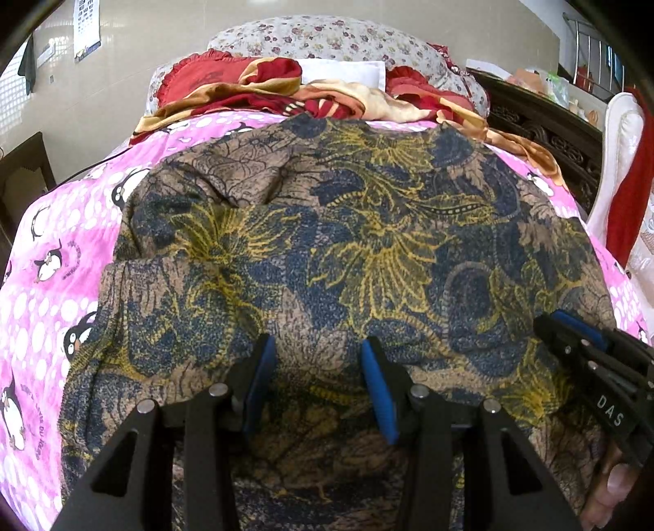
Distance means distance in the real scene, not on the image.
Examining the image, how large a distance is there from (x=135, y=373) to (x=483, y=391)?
0.544ft

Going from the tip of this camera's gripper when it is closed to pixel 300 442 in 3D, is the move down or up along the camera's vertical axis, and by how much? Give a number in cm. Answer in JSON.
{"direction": "down", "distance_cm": 3.2}

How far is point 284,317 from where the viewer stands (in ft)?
0.388

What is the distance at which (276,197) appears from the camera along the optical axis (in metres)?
0.159

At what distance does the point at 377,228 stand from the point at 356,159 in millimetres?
61

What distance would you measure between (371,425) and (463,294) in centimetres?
8.3

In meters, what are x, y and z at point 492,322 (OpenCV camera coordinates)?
(0.097, 0.024, 0.111)

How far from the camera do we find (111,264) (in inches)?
4.60

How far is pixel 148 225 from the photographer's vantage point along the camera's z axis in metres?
0.132

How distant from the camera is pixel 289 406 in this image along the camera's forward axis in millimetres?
96

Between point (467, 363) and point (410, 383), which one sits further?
point (467, 363)

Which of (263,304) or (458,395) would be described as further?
(263,304)

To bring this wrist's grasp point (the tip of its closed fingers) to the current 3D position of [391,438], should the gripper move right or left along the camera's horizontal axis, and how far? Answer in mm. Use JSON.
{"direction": "right", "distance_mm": 24}

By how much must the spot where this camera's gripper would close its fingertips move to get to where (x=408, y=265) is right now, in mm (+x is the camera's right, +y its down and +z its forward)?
(51, -42, 2)

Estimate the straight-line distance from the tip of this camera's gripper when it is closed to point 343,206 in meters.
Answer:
0.086

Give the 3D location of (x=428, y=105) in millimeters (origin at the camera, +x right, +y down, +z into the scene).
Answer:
(199, -308, 334)

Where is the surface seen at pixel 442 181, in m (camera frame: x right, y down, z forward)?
(0.098, -0.075, 0.165)

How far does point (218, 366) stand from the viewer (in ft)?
0.326

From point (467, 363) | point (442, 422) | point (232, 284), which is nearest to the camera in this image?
point (442, 422)

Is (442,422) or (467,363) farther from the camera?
(467,363)

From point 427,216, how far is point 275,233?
10.2cm

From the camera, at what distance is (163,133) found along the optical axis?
8.65 inches

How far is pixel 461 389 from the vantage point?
0.306 ft

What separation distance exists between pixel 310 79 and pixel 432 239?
0.653 meters

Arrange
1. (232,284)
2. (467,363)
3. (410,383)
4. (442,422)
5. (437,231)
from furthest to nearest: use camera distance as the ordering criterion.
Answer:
(437,231)
(232,284)
(467,363)
(410,383)
(442,422)

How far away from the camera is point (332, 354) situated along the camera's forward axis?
110mm

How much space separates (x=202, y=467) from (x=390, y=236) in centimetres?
14.3
